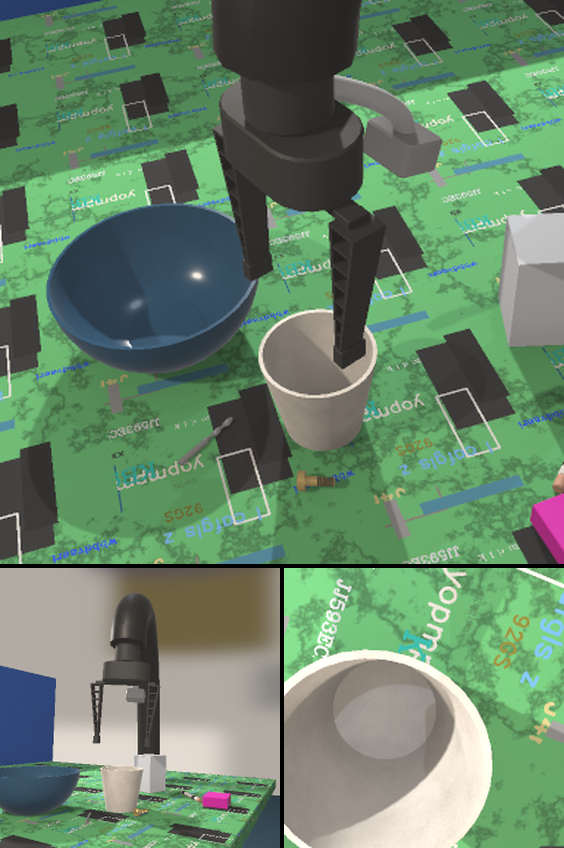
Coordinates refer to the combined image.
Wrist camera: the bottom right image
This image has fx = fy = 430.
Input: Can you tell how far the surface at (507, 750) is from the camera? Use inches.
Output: 9.7 in.
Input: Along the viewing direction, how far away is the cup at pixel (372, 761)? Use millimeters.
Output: 237 mm.
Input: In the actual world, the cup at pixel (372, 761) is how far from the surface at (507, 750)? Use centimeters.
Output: 7.6 cm.
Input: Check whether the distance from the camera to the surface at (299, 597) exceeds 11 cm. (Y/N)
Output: Y.
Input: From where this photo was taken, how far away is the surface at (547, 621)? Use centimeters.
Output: 22.6 cm.
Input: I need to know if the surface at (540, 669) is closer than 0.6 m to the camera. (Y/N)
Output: Y.
